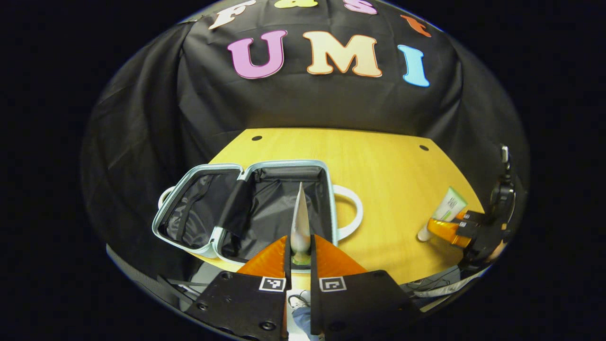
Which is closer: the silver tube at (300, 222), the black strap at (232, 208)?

the silver tube

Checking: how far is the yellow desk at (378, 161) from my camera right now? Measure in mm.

505 millimeters

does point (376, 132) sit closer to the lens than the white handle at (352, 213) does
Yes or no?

no

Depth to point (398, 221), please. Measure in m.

0.307 meters

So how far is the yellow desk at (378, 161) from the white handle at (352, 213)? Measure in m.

0.273 meters

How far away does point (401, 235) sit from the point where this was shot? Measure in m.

0.276 meters

